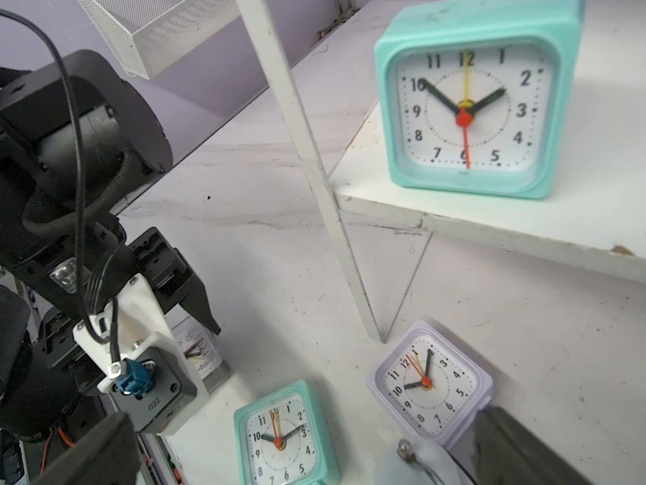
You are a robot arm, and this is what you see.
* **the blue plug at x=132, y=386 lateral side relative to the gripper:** left
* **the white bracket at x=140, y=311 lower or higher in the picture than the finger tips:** higher
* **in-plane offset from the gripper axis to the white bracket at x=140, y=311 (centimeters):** left by 10.5, down by 5.9
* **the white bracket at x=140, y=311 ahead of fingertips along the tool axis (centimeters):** 11.7
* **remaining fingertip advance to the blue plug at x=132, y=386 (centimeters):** 7.2
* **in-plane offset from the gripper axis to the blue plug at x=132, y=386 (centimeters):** left by 9.3, down by 7.0
